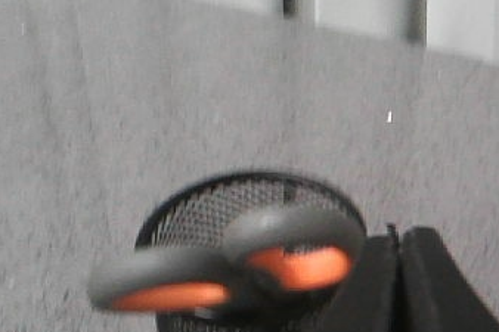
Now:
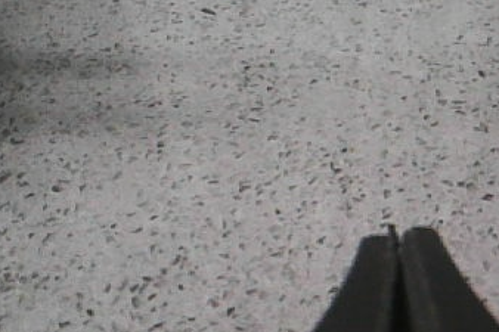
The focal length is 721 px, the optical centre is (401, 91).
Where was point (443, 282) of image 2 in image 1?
on the gripper
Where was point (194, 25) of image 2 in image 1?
out of view
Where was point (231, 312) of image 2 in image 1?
out of view
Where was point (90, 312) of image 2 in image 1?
out of view
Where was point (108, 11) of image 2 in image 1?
out of view
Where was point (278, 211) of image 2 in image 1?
out of view
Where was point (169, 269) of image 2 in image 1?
out of view
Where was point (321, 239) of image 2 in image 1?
out of view
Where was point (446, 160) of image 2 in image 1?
out of view
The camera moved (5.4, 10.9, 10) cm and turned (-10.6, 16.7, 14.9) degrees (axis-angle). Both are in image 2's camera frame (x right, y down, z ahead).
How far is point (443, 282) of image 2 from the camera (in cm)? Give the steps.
In image 1: it moves with the camera, so can't triangulate
Depth by eye ≈ 9.4 cm
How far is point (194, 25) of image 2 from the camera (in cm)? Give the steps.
In image 1: out of view, so can't triangulate
Depth by eye ≈ 25.4 cm
